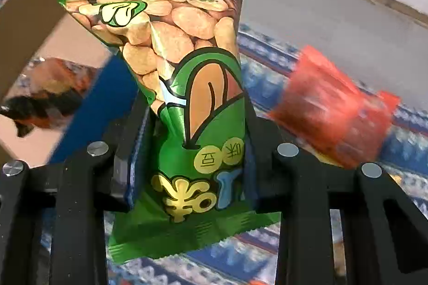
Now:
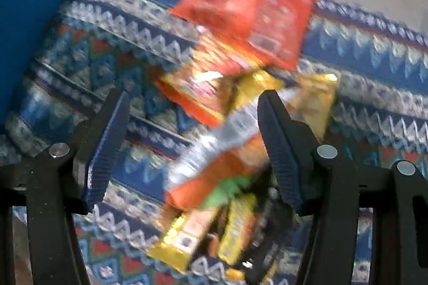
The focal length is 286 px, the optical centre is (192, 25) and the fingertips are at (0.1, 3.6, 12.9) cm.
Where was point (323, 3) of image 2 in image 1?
[399, 113]
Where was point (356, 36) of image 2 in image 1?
[420, 142]
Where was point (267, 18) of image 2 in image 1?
[356, 130]
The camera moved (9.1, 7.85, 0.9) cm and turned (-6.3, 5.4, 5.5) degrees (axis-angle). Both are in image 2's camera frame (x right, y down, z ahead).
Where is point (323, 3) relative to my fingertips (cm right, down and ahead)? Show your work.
Same point in image 1: (399, 113)
Lens distortion: too large to triangulate
Depth ≈ 29.9 cm
Right of the camera ≈ 14.9 cm
Down from the camera ≈ -2.5 cm
Offset = (right, down, depth) - fingertips = (14.9, -2.5, 29.9) - (0.1, 3.6, 12.9) = (14.8, -6.1, 17.0) cm
Is that point where the fingertips would close? no
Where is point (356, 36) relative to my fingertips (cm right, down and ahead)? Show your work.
Same point in image 1: (420, 142)
Lens distortion: too large to triangulate
Depth ≈ 28.5 cm
Right of the camera ≈ 18.6 cm
Down from the camera ≈ 1.2 cm
Offset = (right, down, depth) - fingertips = (18.6, 1.2, 28.5) - (0.1, 3.6, 12.9) = (18.5, -2.4, 15.6) cm
Is that point where the fingertips would close? no
